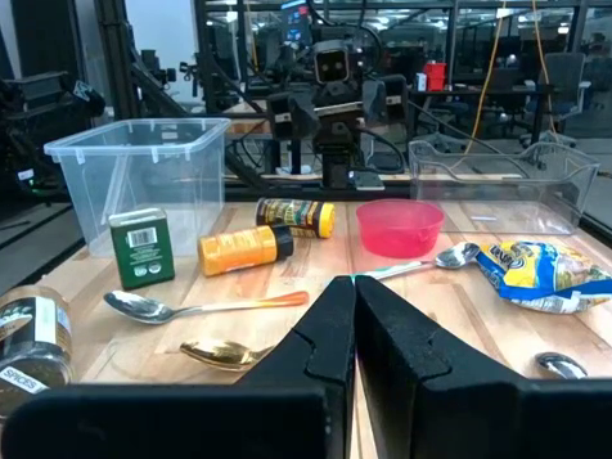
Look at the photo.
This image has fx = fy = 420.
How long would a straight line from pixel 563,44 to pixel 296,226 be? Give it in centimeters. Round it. 508 centimeters
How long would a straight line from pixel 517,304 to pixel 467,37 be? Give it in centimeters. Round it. 462 centimeters
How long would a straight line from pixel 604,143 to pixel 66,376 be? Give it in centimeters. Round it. 581 centimeters
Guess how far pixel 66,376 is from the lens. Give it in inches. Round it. 13 inches
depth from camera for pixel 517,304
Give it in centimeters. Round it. 43 centimeters
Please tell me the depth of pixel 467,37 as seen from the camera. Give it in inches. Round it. 168 inches
